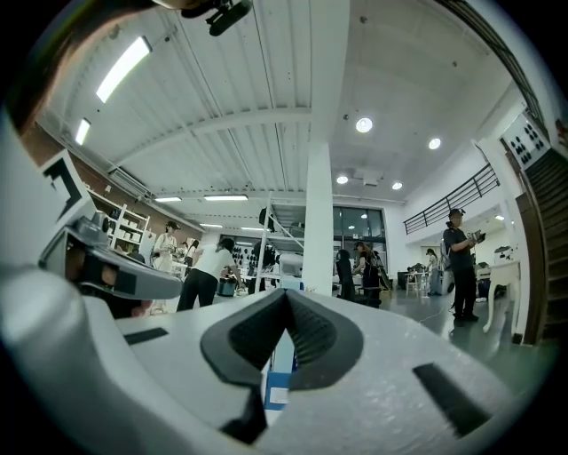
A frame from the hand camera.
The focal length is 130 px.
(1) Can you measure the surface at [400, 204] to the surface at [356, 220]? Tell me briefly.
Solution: Close to 278 cm.
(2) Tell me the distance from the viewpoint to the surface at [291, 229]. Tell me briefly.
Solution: Close to 164 cm.
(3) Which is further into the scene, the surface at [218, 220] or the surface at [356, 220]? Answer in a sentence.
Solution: The farther one is the surface at [356, 220].
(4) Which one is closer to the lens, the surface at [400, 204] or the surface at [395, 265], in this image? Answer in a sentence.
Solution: The closer one is the surface at [395, 265].
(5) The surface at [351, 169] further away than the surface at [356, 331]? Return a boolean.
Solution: True
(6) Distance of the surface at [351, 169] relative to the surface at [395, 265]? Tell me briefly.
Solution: Close to 493 cm.
